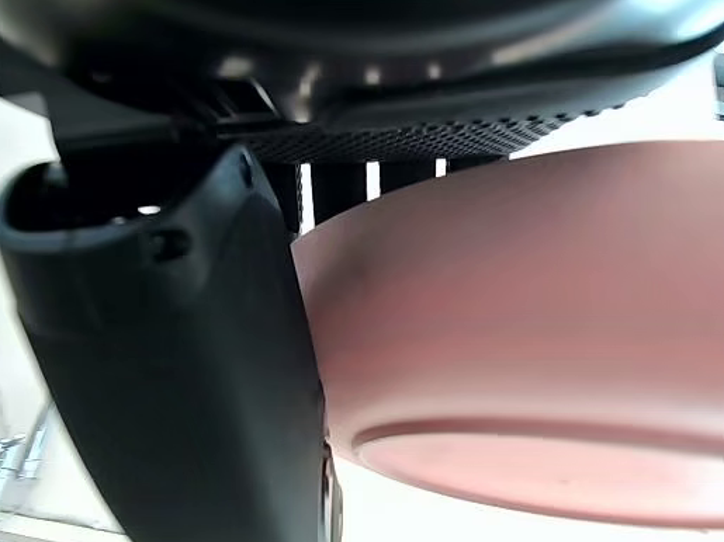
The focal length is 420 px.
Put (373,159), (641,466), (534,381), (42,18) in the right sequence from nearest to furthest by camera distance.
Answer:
(42,18) < (534,381) < (373,159) < (641,466)

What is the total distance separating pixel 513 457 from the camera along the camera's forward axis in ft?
0.38

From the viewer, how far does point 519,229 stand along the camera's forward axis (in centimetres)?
7.2

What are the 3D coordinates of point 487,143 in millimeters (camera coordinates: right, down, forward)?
(23, -24, 79)

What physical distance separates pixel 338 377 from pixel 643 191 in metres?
0.06

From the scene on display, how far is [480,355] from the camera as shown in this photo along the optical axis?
0.07m

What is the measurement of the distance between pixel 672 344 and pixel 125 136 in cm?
8.1

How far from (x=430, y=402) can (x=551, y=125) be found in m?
0.05

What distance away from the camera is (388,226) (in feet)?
0.27

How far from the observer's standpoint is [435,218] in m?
0.08

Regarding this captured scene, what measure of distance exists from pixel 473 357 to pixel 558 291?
17 mm

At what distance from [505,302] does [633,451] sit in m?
0.03

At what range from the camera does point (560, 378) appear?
0.217 ft

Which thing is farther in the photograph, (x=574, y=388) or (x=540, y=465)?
(x=540, y=465)

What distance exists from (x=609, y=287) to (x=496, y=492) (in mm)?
128

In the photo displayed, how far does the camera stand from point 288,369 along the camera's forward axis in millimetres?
67

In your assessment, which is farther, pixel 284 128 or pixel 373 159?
pixel 373 159

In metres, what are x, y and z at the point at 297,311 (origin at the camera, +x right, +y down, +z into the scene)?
(-0.011, 0.007, 0.072)

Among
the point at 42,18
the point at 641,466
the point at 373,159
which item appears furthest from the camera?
the point at 641,466

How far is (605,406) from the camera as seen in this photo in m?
0.07

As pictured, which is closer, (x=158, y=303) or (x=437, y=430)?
(x=158, y=303)

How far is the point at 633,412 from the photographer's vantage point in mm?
64

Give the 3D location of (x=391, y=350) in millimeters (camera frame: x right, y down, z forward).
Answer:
(5, 15, 78)
